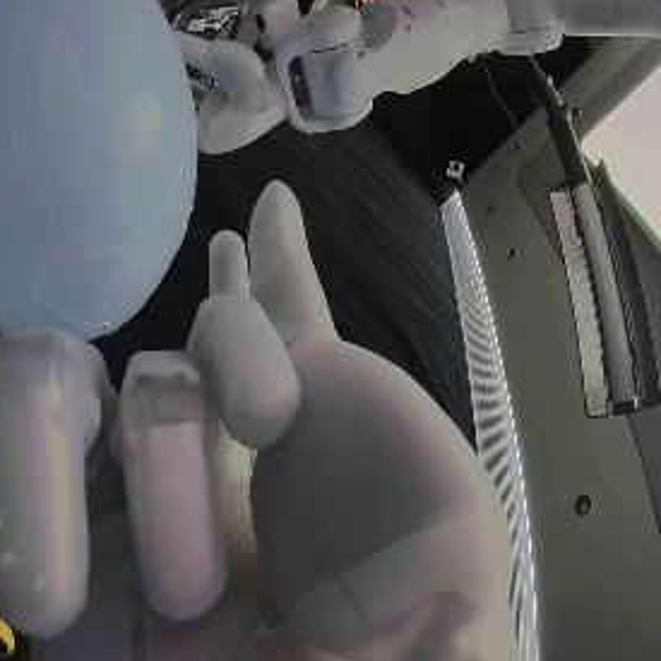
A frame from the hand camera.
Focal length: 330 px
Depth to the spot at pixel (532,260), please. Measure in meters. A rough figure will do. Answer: 1.82 meters
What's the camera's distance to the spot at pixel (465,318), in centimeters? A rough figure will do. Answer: 209 centimeters
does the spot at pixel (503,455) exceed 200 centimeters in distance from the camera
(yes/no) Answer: No
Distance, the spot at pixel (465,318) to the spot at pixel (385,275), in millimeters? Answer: 789 millimeters
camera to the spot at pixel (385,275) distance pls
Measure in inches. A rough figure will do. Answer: 65 inches
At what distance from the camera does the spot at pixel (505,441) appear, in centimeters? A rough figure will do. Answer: 148 centimeters
